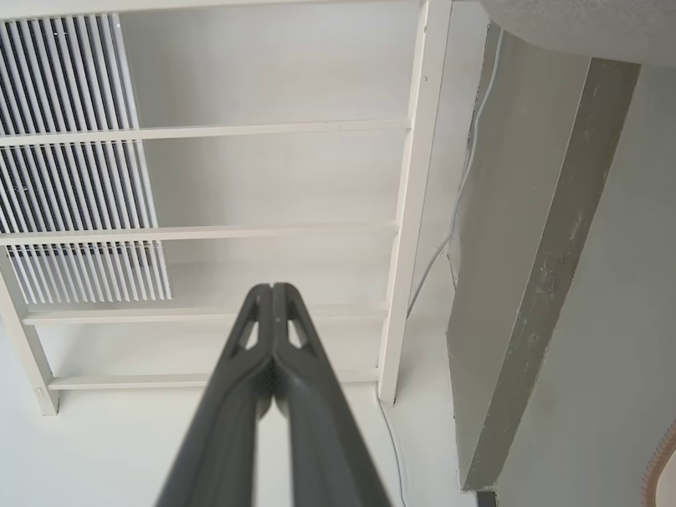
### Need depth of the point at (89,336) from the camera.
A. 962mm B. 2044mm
A

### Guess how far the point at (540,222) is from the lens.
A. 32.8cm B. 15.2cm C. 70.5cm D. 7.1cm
C

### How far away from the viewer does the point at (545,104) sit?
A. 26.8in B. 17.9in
A

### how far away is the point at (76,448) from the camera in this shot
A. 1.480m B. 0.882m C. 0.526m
B

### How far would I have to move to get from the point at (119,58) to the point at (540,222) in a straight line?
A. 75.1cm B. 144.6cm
A

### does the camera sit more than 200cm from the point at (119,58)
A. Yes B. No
B

